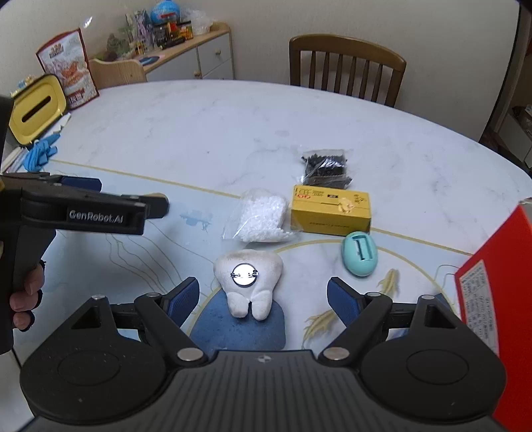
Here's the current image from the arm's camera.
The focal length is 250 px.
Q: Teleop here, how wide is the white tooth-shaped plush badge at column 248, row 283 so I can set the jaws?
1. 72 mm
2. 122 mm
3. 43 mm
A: 3
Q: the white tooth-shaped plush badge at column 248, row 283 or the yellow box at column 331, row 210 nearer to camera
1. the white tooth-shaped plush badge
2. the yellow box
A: 1
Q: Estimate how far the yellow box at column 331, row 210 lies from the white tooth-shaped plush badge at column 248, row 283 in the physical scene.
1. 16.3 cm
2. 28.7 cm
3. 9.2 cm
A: 3
